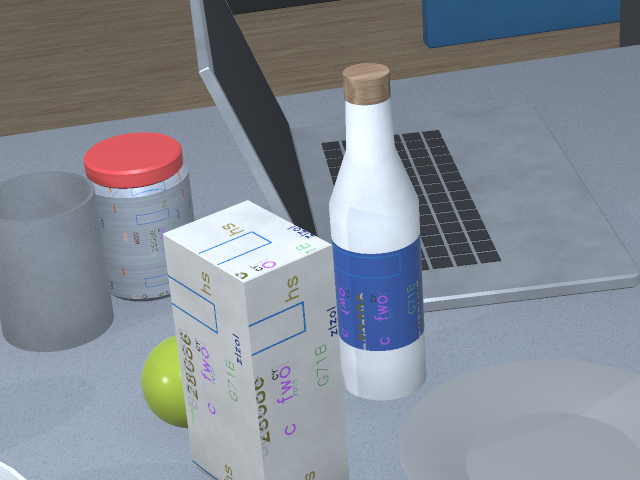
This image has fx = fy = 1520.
The actual length of the bottle is close to 9.3 inches.
The real width of the bottle is roughly 2.3 inches.
In this photo, of the laptop and the bottle, the one closer to the camera is the bottle.
Measured from the camera, the mug is 43.6 inches away.
